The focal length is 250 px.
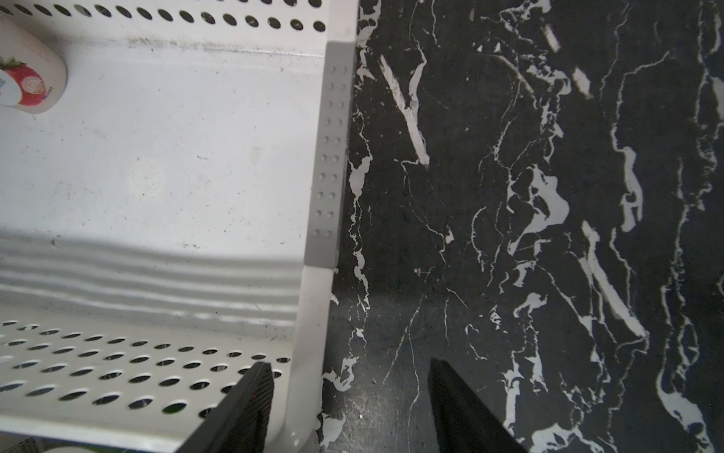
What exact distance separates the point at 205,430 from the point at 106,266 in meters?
0.181

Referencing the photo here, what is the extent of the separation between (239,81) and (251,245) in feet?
0.366

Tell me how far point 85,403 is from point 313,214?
4.40 inches

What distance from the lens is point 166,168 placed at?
18.2 cm

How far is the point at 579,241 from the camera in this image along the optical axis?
0.544ft

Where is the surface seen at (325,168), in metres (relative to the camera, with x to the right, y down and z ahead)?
(-0.012, -0.026, 0.115)

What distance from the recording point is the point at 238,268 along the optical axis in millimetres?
174

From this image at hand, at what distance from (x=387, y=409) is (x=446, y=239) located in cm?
11.1

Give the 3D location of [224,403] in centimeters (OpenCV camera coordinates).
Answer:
(-3.6, 4.6, 7.2)

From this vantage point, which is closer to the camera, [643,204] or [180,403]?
[180,403]

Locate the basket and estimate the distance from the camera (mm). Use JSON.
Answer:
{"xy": [329, 157], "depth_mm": 116}

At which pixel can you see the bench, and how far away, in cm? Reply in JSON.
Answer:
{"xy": [411, 313], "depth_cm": 16.9}

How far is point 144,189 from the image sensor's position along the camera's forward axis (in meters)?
0.182

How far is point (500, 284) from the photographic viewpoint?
0.547 feet

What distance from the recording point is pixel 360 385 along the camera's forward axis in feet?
0.549

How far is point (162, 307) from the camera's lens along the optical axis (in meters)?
0.176

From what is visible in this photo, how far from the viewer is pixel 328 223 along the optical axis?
113mm

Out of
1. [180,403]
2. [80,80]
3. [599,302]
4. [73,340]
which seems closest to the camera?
[180,403]

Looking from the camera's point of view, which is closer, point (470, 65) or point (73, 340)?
point (73, 340)
